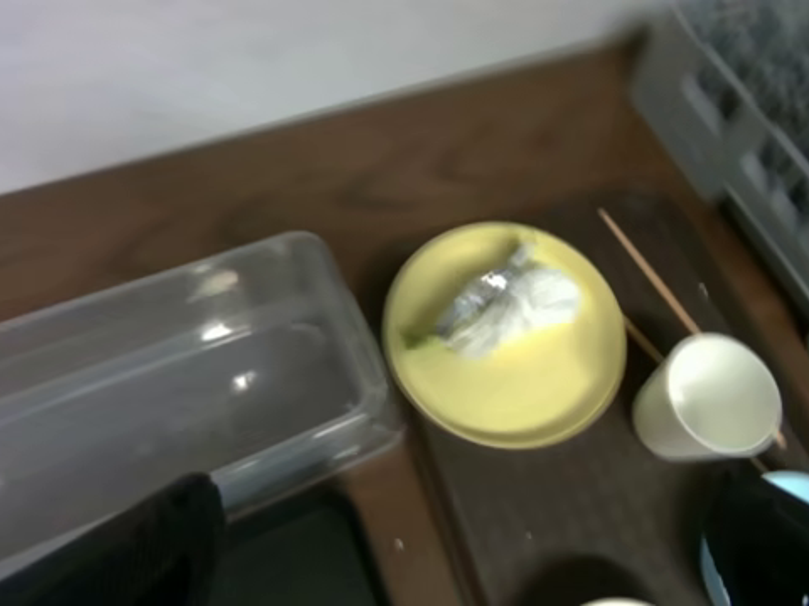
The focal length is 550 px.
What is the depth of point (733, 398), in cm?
36.6
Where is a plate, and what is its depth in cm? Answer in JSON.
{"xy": [514, 398], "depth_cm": 41.7}
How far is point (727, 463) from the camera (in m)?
0.41
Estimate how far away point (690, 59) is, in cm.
48.8
